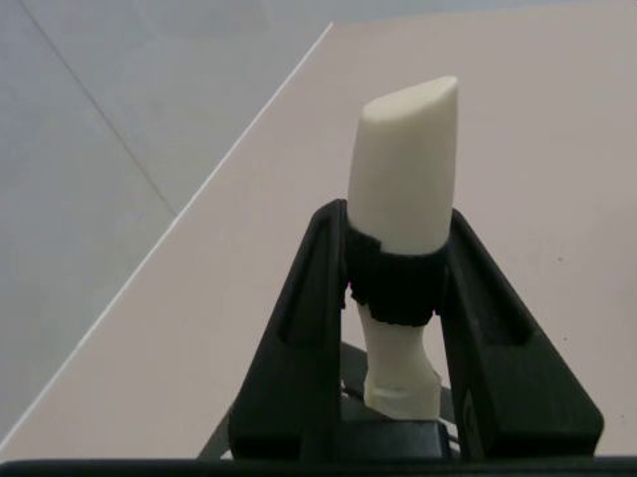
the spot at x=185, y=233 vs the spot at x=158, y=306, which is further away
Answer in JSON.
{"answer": "spot at x=185, y=233"}
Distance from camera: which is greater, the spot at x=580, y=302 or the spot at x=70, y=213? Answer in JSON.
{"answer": "spot at x=70, y=213"}
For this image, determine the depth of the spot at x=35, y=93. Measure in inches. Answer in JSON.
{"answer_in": 19.4}
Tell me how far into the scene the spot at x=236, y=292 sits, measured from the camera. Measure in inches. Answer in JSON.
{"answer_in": 20.9}
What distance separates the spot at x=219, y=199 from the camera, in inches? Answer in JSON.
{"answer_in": 27.0}
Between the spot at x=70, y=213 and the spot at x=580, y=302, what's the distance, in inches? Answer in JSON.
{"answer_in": 22.0}
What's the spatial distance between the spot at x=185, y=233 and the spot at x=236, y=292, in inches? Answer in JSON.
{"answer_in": 6.5}
